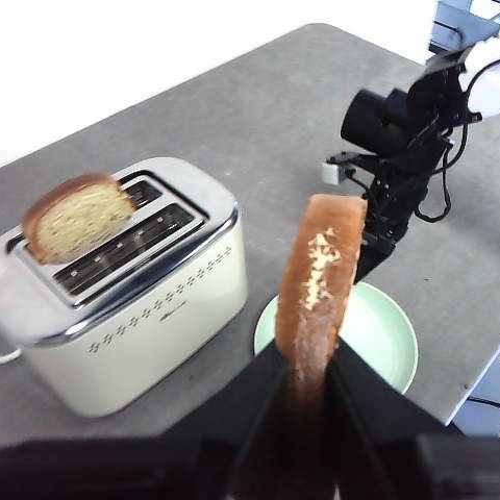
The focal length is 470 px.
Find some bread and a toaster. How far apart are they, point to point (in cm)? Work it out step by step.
Bread: at (82, 213), depth ≈ 46.3 cm
Toaster: at (105, 322), depth ≈ 41.9 cm
Difference across the image ≈ 10.8 cm
Depth difference = 46.3 − 41.9 = 4.4 cm
Straight-line distance = √(difference across the image² + depth difference²) = √(10.8² + 4.4²) = 11.7 cm
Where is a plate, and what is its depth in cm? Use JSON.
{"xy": [376, 328], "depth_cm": 59.8}
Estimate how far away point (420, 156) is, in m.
0.512
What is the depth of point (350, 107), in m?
0.522
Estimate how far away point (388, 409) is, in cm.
8.7
